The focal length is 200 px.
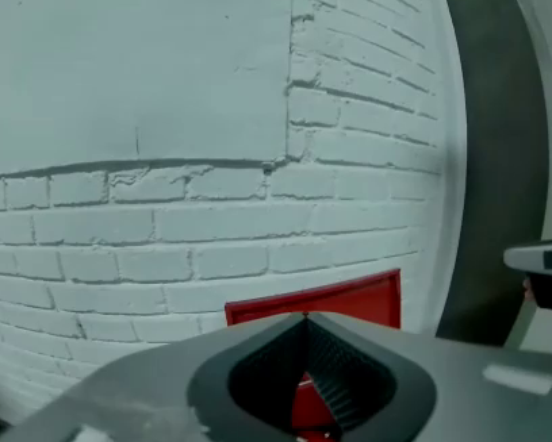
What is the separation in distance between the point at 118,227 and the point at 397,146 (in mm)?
506

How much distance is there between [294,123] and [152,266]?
0.314 metres

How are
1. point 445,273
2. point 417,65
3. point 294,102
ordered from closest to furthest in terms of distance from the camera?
point 294,102 → point 417,65 → point 445,273

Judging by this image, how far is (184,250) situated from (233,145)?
174 millimetres

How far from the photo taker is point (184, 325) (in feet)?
1.075

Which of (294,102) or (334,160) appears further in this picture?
(334,160)

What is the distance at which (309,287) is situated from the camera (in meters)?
0.364

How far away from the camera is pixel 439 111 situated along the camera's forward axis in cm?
35.1

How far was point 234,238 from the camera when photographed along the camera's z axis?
31.5cm

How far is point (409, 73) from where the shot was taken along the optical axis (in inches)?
12.49

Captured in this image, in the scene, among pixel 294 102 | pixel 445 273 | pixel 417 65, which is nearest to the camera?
pixel 294 102

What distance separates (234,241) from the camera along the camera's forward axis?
0.317m

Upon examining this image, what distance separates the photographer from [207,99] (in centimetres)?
25.9

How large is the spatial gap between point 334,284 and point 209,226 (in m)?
0.250

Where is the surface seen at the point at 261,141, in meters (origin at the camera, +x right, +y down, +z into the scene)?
(-0.022, -0.118, 0.290)

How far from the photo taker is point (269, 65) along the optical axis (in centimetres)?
26.5

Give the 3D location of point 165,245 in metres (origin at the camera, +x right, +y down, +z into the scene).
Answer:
(-0.167, 0.038, 0.294)

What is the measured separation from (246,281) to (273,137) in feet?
0.775

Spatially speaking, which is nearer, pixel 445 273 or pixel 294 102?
pixel 294 102

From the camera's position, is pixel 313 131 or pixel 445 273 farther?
pixel 445 273

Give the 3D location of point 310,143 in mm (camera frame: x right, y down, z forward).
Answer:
(54, -123, 308)

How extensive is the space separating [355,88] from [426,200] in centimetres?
29.5

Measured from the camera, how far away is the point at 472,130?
0.327 metres
